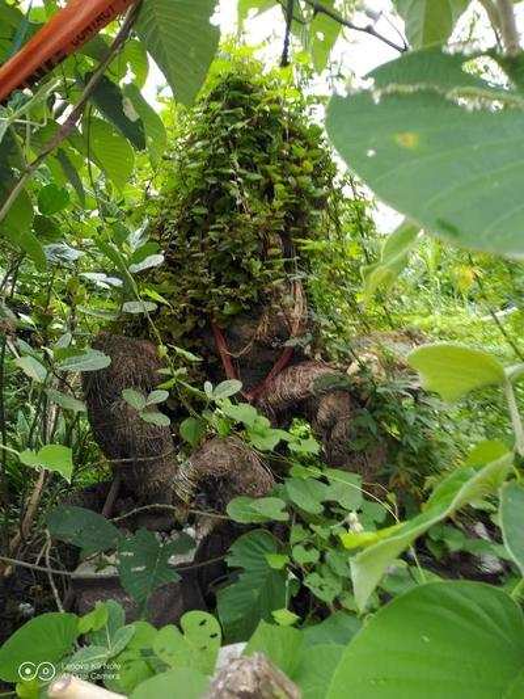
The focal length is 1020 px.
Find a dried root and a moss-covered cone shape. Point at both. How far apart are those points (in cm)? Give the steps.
Dried root: pixel (126, 422), depth ≈ 281.7 cm
Moss-covered cone shape: pixel (239, 198), depth ≈ 295.6 cm
Offset in the image plane ≈ 70.6 cm
Depth offset = 295.6 − 281.7 = 13.9 cm
Total distance = √(offset in the image plane² + depth offset²) = √(70.6² + 13.9²) = 72.0 cm
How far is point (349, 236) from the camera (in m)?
3.106
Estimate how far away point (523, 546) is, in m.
1.449
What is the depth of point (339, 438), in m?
2.774
